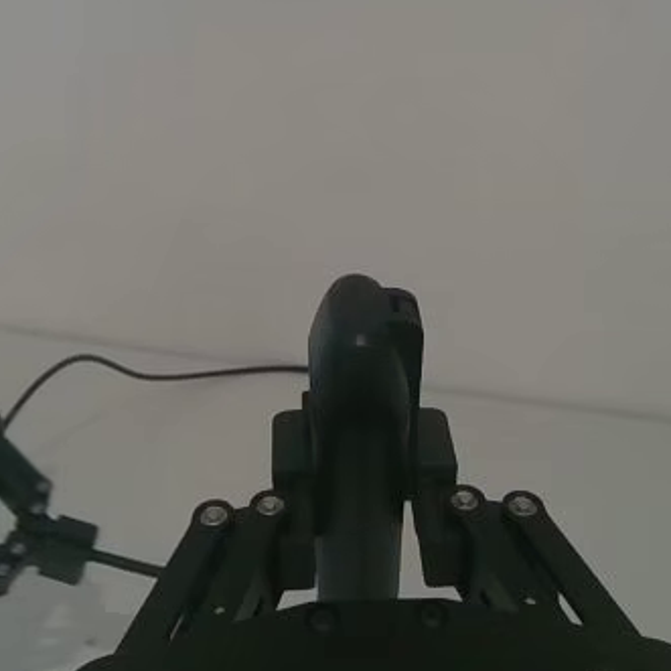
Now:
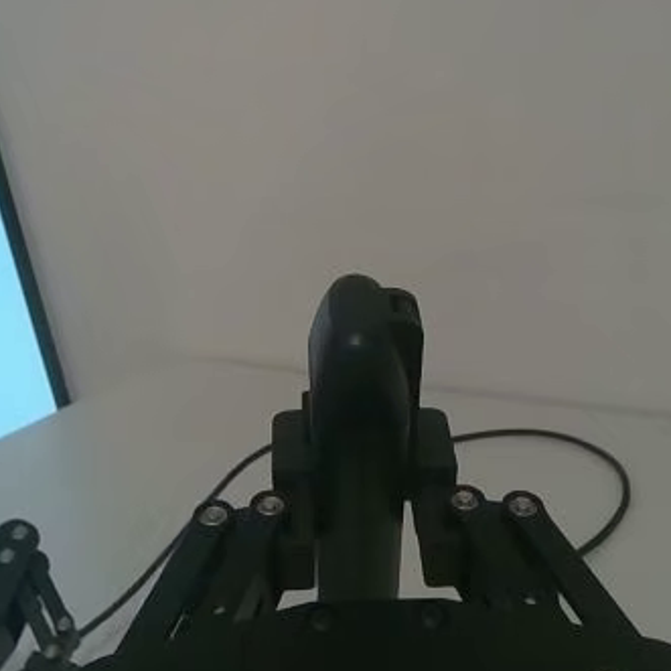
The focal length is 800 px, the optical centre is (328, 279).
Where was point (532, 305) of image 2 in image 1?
[260, 272]
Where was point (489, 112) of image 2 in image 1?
[227, 79]
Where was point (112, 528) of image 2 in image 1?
out of view
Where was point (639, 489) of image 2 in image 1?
hidden
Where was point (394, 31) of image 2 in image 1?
out of view
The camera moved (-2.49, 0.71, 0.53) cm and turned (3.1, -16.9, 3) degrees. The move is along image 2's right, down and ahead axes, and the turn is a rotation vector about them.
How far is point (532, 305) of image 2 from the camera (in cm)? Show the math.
Match in image 1: (260, 272)
Lens distortion: small
With the camera's turn undone = (260, 272) rotated by (-3.1, 16.9, -3) degrees = (500, 313)
Shift in x = 500 − 532 = -32 px
Pixels from centre = 500 − 328 = 172 px
Depth = (focal length × move right − pixels from centre × move ahead) / shift = (800 × (-2.49) − 172 × 0.53) / (-32) = (-1992 − 91.16) / (-32) = -2083.16 / (-32) = 65.1 cm
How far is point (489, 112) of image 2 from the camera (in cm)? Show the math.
Match in image 1: (227, 79)
Lens distortion: small
With the camera's turn undone = (227, 79) rotated by (-3.1, 16.9, -3) degrees = (455, 123)
Shift in x = 455 − 489 = -34 px
Pixels from centre = 455 − 328 = 127 px
Depth = (focal length × move right − pixels from centre × move ahead) / shift = (800 × (-2.49) − 127 × 0.53) / (-34) = (-1992 − 67.31) / (-34) = -2059.31 / (-34) = 60.6 cm
